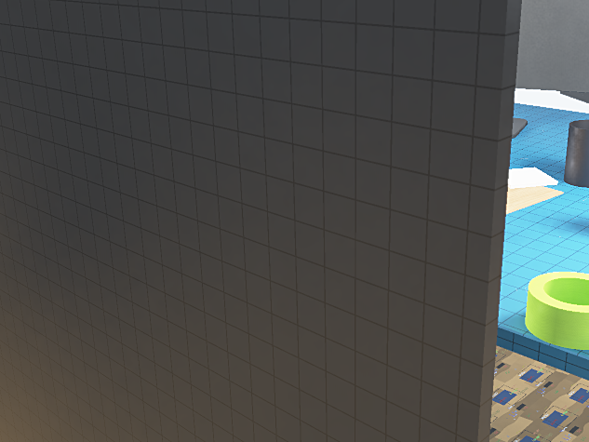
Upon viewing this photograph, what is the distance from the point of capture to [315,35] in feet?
2.285

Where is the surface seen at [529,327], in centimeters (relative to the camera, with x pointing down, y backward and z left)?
(12.8, -96.2, -28.4)

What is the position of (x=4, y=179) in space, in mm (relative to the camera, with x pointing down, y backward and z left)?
(-67, -1240, 462)

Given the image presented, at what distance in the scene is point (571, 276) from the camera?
992 mm

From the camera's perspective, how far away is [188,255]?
932 mm

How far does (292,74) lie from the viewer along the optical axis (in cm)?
73.0

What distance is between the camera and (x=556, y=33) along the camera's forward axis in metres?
1.733

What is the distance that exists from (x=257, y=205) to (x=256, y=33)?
17.6 cm

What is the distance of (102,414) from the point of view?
1.219m

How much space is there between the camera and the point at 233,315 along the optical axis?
901mm

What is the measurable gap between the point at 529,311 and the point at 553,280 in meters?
0.058

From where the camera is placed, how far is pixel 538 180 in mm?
1481

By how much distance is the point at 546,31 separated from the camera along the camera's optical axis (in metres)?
1.740

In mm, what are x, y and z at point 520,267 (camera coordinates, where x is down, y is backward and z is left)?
(66, -1137, -322)
